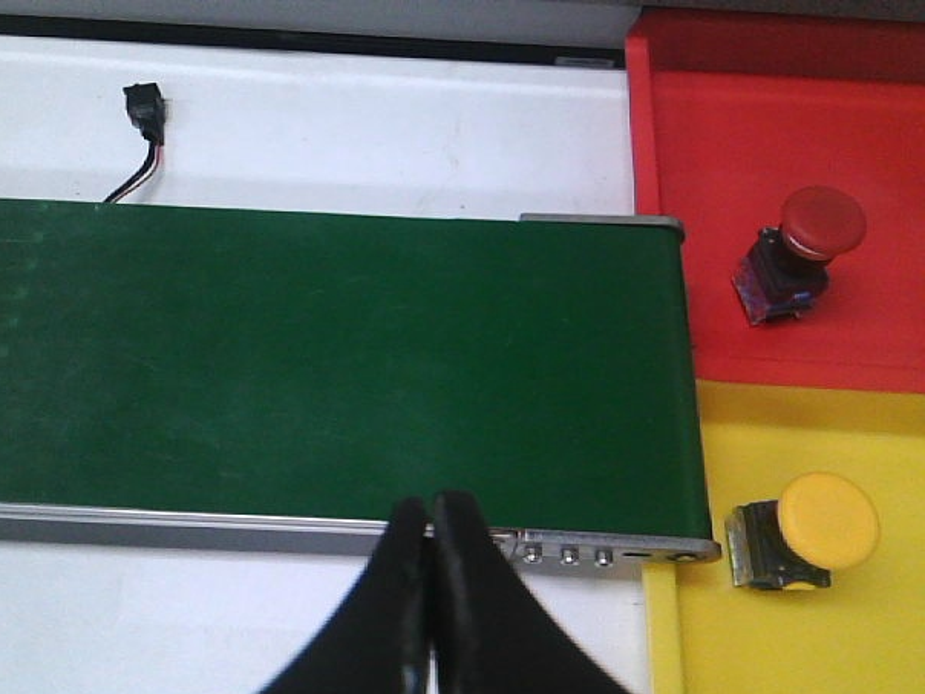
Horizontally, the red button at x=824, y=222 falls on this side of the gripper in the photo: right
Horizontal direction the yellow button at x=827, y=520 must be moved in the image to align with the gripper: left.
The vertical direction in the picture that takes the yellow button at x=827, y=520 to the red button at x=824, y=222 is up.
